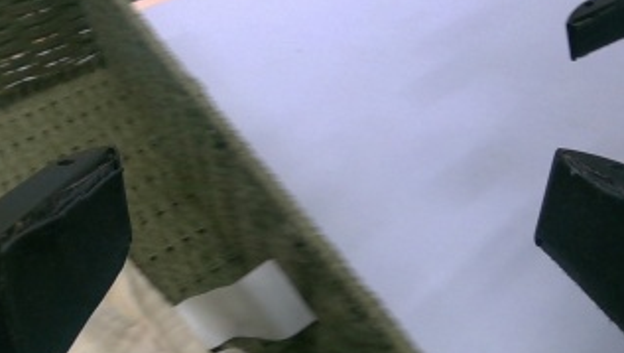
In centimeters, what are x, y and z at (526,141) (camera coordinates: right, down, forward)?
(15.8, -2.6, 31.7)

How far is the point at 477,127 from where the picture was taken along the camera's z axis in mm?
322

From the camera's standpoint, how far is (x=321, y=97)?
331 millimetres

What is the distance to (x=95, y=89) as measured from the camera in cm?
31.9

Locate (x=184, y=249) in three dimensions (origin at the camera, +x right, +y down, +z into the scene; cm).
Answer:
(-7.5, 4.2, 24.8)

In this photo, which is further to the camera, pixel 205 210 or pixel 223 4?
pixel 223 4

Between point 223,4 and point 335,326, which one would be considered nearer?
point 335,326

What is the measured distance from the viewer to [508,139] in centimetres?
31.7

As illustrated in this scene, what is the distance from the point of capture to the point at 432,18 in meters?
0.394

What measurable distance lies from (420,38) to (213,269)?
26.8 centimetres

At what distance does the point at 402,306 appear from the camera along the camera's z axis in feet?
0.795

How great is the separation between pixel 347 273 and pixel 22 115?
0.289 meters

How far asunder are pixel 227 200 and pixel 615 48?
1.254 feet

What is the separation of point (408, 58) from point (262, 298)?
0.868ft

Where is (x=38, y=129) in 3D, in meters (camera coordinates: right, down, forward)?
(-0.192, -0.033, 0.295)

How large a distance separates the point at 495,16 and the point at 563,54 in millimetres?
70

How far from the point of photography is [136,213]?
26.1cm

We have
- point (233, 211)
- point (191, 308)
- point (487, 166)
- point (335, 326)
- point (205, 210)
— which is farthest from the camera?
point (487, 166)

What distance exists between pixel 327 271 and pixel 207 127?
0.245 feet

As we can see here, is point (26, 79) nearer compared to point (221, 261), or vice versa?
point (221, 261)

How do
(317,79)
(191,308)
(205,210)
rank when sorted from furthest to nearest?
(317,79)
(205,210)
(191,308)

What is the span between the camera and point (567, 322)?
0.243 meters

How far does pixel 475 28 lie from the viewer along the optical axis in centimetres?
38.9
